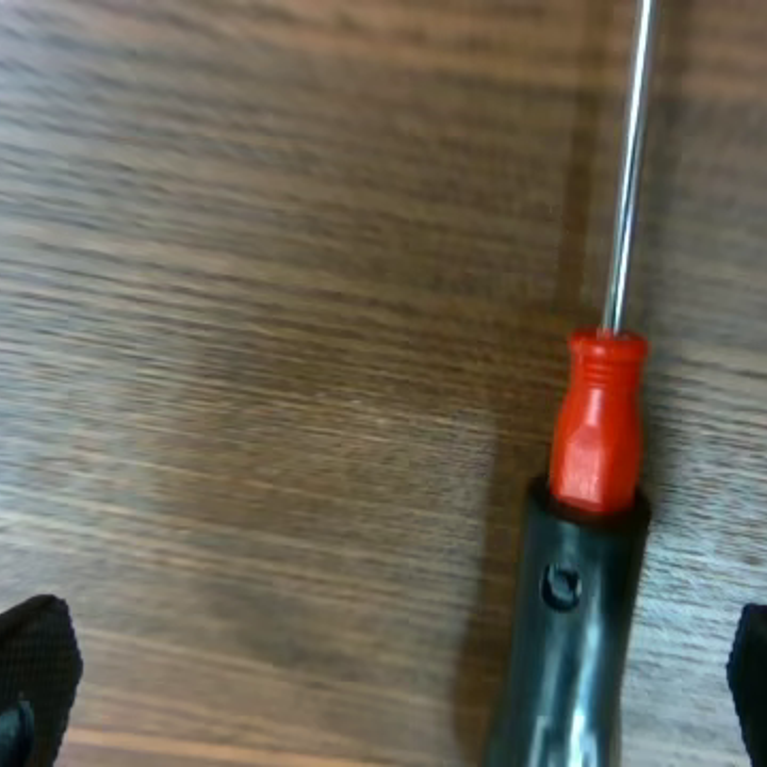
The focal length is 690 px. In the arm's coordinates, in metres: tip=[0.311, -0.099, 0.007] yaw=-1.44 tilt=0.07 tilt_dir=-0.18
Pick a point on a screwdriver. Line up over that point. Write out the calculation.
Screwdriver: pixel (586, 510)
Spot straight below the gripper: (399, 553)
Error right in the picture ≈ 0.025 m
Error up in the picture ≈ 0.016 m
Picture right, in the arm's axes = (cos(yaw), sin(yaw)) = (cos(-1.44), sin(-1.44)) = (0.130, -0.991)
Picture up, in the arm's axes = (-sin(yaw), cos(yaw)) = (0.991, 0.130)
Move = error right · picture right + error up · picture up = 0.025 · (0.130, -0.991) + 0.016 · (0.991, 0.130) = (0.019, -0.023) m
Goal = tip + move = (0.311, -0.099) + (0.019, -0.023) = (0.330, -0.122) m
Length of the move = √(0.019² + (-0.023)²) = 0.030 m
Lined up before the move (within 0.02 m)? 0.030 ≥ 0.02, so no
